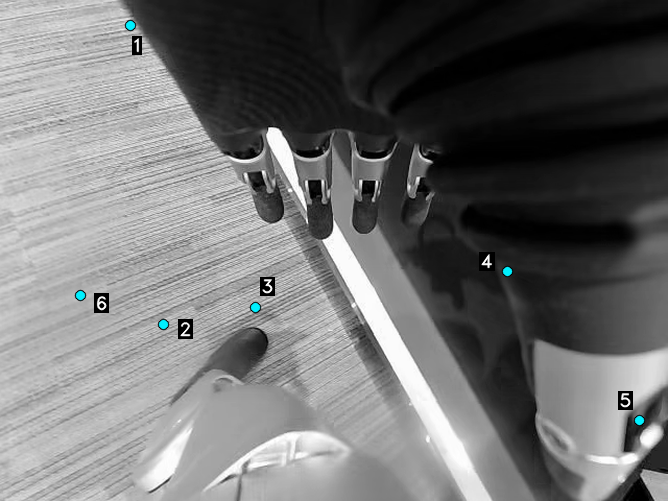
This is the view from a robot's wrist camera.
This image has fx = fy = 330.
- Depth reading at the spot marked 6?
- 495 mm
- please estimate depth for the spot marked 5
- 66 mm
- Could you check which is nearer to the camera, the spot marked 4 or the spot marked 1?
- the spot marked 4
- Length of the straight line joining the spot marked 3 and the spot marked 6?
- 257 mm
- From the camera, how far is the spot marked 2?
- 515 mm
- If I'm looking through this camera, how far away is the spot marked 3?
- 553 mm
